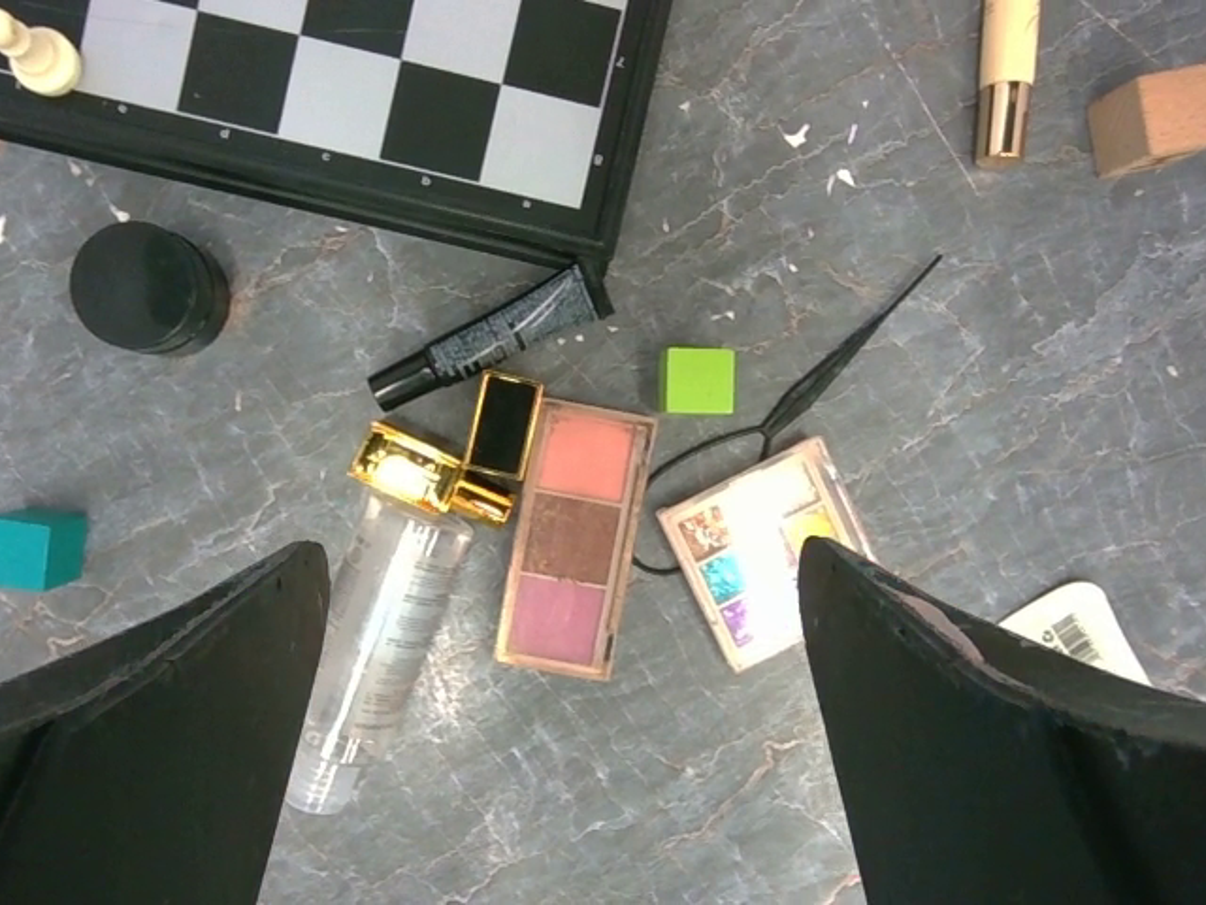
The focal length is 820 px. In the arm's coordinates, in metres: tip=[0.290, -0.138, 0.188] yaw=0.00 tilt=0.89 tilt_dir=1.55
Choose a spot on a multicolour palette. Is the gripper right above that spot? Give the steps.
Multicolour palette: pixel (754, 557)
Where the gripper would land: (553, 506)
Gap right in the image ≈ 0.080 m
Gap up in the image ≈ -0.021 m
Image right, in the arm's axes = (cos(yaw), sin(yaw)) = (cos(0.00), sin(0.00)) = (1.000, 0.000)
Image up, in the arm's axes = (-sin(yaw), cos(yaw)) = (0.000, 1.000)
Move = gap right × image right + gap up × image up = 0.080 × (1.000, 0.000) + (-0.021) × (0.000, 1.000) = (0.080, -0.021) m
Goal = tip + move = (0.290, -0.138) + (0.080, -0.021) = (0.370, -0.159) m
Distance to move = √(0.080² + (-0.021)²) = 0.083 m
Lined up (within 0.02 m)? 0.083 ≥ 0.02, so no
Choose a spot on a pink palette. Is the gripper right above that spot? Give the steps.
Pink palette: pixel (573, 538)
Where the gripper would land: (553, 506)
Gap right in the image ≈ 0.008 m
Gap up in the image ≈ -0.012 m
Image right, in the arm's axes = (cos(yaw), sin(yaw)) = (cos(0.00), sin(0.00)) = (1.000, 0.000)
Image up, in the arm's axes = (-sin(yaw), cos(yaw)) = (0.000, 1.000)
Move = gap right × image right + gap up × image up = 0.008 × (1.000, 0.000) + (-0.012) × (0.000, 1.000) = (0.008, -0.012) m
Goal = tip + move = (0.290, -0.138) + (0.008, -0.012) = (0.298, -0.150) m
Distance to move = √(0.008² + (-0.012)²) = 0.014 m
Lined up (within 0.02 m)? 0.014 < 0.02, so yes
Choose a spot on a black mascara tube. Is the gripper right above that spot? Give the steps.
Black mascara tube: pixel (485, 340)
Where the gripper would land: (553, 506)
Gap right in the image ≈ -0.025 m
Gap up in the image ≈ 0.063 m
Image right, in the arm's axes = (cos(yaw), sin(yaw)) = (cos(0.00), sin(0.00)) = (1.000, 0.000)
Image up, in the arm's axes = (-sin(yaw), cos(yaw)) = (0.000, 1.000)
Move = gap right × image right + gap up × image up = -0.025 × (1.000, 0.000) + 0.063 × (0.000, 1.000) = (-0.025, 0.063) m
Goal = tip + move = (0.290, -0.138) + (-0.025, 0.063) = (0.265, -0.075) m
Distance to move = √((-0.025)² + 0.063²) = 0.068 m
Lined up (within 0.02 m)? 0.068 ≥ 0.02, so no
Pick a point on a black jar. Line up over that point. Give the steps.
Black jar: pixel (149, 287)
Where the gripper would land: (553, 506)
Gap right in the image ≈ -0.142 m
Gap up in the image ≈ 0.079 m
Image right, in the arm's axes = (cos(yaw), sin(yaw)) = (cos(0.00), sin(0.00)) = (1.000, 0.000)
Image up, in the arm's axes = (-sin(yaw), cos(yaw)) = (0.000, 1.000)
Move = gap right × image right + gap up × image up = -0.142 × (1.000, 0.000) + 0.079 × (0.000, 1.000) = (-0.142, 0.079) m
Goal = tip + move = (0.290, -0.138) + (-0.142, 0.079) = (0.148, -0.059) m
Distance to move = √((-0.142)² + 0.079²) = 0.162 m
Lined up before the move (within 0.02 m)? 0.162 ≥ 0.02, so no
